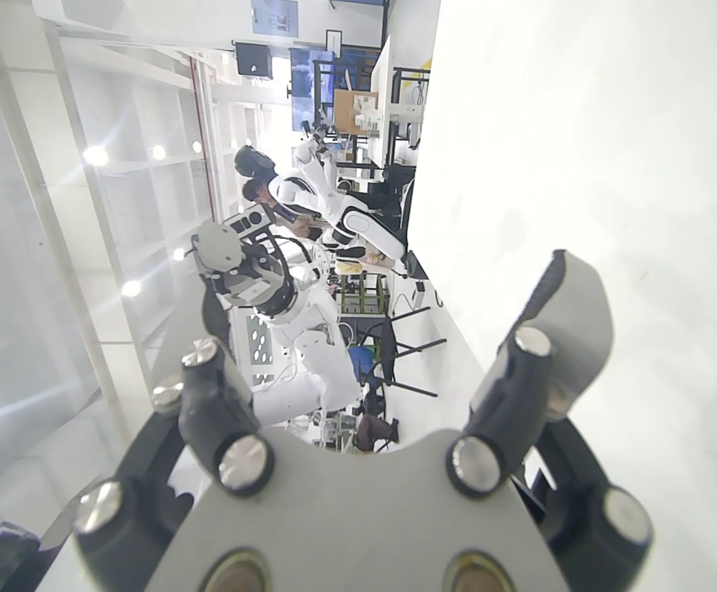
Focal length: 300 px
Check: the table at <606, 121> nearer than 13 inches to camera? Yes.
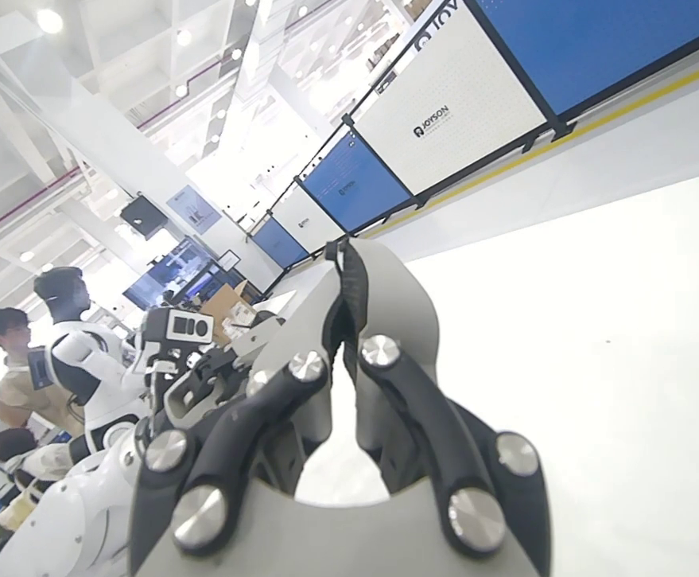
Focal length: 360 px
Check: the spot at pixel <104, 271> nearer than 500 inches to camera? Yes.
